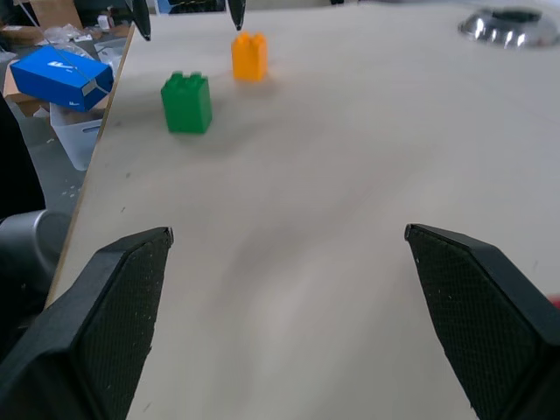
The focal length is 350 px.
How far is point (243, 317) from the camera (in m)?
0.168
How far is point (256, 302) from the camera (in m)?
0.174
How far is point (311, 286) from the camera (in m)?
0.180
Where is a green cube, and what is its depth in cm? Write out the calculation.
Pixel: (185, 94)
Edge pixels: (186, 76), (186, 132)
Size in the image = 132 - 76 = 56 px
Physical size ≈ 4.4 cm
Depth = focal length · physical size / size in the image = 350 · 4.4 / 56 = 27.5 cm
